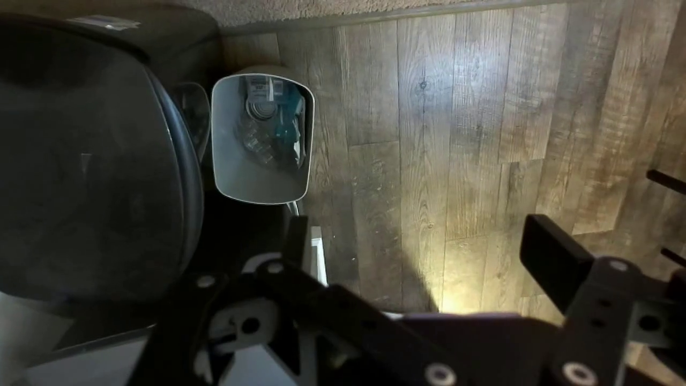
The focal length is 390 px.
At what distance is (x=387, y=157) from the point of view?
1.168m

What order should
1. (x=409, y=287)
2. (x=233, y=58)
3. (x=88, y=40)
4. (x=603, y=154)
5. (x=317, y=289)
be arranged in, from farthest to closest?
(x=409, y=287) > (x=603, y=154) > (x=233, y=58) > (x=88, y=40) > (x=317, y=289)

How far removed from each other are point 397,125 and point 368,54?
21.3cm

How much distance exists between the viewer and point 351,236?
1292mm

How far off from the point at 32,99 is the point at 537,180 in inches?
49.53

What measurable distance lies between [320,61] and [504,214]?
77.5 cm

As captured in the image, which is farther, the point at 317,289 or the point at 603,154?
the point at 603,154

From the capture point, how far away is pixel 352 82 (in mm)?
1054

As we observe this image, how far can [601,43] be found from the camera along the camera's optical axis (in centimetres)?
106.4

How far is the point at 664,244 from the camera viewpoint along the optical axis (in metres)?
1.427

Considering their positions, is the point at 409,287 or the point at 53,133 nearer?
the point at 53,133

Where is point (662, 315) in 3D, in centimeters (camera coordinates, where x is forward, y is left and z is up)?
(11.2, -9.0, -3.5)

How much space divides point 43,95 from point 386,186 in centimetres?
90.6

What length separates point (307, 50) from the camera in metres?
1.003

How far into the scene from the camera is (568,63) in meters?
1.082

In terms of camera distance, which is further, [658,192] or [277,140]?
[658,192]

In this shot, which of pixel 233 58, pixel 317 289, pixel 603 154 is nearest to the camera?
pixel 317 289

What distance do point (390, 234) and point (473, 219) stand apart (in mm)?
278

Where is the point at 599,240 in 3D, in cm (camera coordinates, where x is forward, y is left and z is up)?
(139.1, -89.7, -16.4)

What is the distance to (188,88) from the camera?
2.026 ft

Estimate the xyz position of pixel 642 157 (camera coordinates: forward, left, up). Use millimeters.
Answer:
(1246, -940, 115)

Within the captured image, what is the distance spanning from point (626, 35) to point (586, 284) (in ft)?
4.162

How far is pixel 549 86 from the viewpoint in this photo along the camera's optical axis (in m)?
1.108
